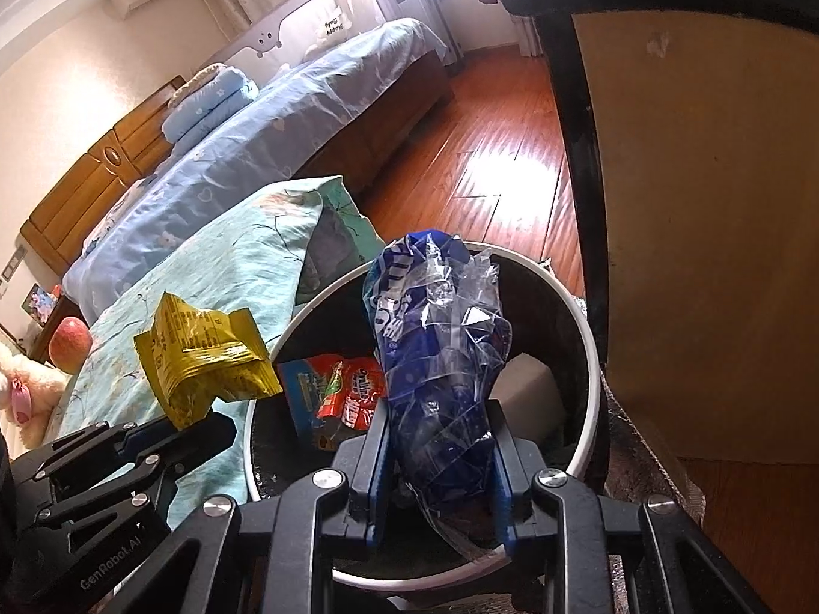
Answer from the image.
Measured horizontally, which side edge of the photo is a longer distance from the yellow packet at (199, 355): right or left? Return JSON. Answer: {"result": "right"}
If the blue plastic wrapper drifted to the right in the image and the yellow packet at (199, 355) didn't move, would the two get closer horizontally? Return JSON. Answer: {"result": "no"}
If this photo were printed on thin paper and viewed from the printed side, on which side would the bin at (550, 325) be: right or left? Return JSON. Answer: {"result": "right"}
